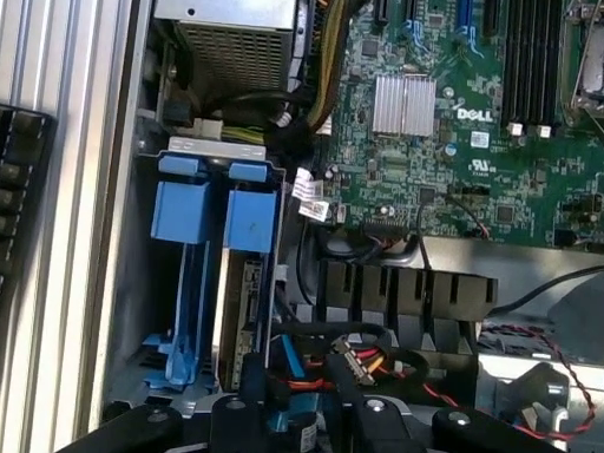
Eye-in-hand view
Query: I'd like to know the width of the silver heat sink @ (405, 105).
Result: 4.2 centimeters
